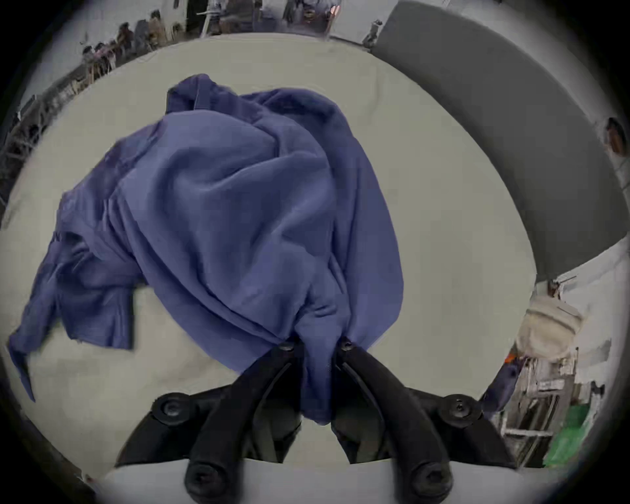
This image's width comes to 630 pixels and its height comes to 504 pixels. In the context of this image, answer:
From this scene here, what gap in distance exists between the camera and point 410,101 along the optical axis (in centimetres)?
35.1
